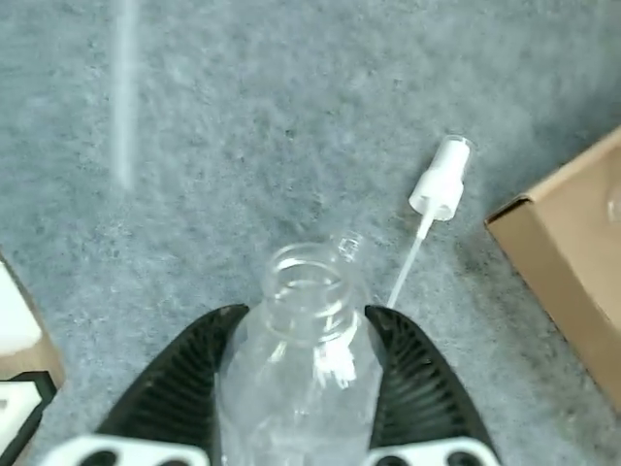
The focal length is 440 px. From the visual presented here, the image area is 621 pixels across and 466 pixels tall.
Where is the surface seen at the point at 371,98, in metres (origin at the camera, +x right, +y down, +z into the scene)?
(0.028, -0.075, 0.242)

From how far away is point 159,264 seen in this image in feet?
0.687

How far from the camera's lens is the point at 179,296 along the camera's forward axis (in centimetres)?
20.7

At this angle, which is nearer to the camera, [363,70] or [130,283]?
[130,283]

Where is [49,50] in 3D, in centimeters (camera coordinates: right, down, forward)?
(-14.3, -9.6, 23.0)

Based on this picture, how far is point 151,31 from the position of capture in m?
0.239

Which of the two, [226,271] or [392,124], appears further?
[392,124]

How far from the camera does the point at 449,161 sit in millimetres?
219

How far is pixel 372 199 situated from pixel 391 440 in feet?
0.516

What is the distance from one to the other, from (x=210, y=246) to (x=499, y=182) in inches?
6.16

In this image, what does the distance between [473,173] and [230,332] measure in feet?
0.571

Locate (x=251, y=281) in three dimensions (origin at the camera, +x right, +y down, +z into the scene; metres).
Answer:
(-0.034, 0.023, 0.212)

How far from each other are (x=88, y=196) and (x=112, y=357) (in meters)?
0.078

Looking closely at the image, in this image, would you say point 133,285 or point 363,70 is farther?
point 363,70

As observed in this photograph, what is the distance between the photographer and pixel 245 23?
24.6 centimetres

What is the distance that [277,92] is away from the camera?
0.237 m

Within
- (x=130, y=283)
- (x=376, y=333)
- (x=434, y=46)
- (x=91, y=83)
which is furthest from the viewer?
(x=434, y=46)

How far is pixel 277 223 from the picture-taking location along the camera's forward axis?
22.0 cm

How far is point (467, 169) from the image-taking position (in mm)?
238

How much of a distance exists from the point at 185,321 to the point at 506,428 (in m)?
0.159

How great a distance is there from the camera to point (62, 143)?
219 mm

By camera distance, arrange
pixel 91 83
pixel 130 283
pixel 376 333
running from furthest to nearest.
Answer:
pixel 91 83
pixel 130 283
pixel 376 333

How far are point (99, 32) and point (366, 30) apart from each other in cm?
14.6
